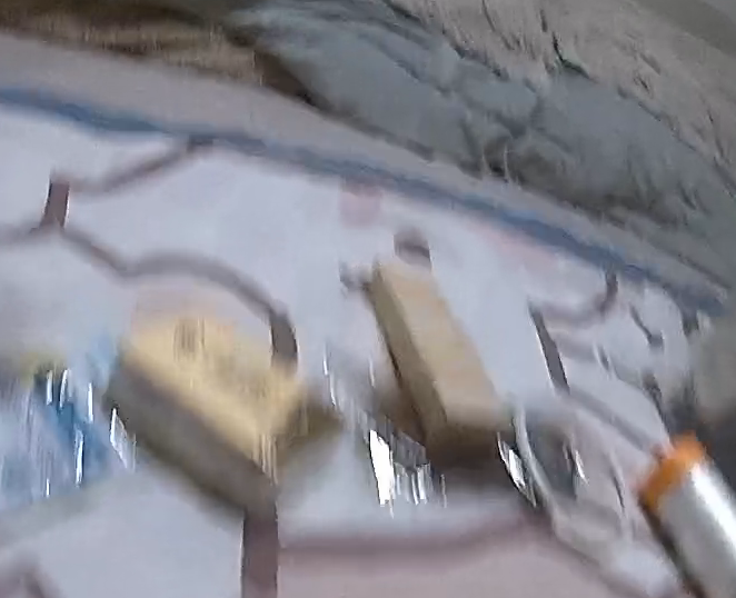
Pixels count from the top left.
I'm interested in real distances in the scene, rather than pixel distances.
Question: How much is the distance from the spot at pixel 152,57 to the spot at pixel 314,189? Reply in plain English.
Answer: 32.1 cm

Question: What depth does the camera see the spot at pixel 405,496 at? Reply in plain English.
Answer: 24.9 cm.

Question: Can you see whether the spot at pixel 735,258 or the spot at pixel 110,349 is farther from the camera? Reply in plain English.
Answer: The spot at pixel 735,258, it's more distant.

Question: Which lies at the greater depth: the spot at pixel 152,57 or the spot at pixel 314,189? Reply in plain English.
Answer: The spot at pixel 152,57 is farther.

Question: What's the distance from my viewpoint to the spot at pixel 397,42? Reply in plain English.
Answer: 67.2 cm from the camera.

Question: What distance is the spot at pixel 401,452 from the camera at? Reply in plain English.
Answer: The depth is 26.9 cm.

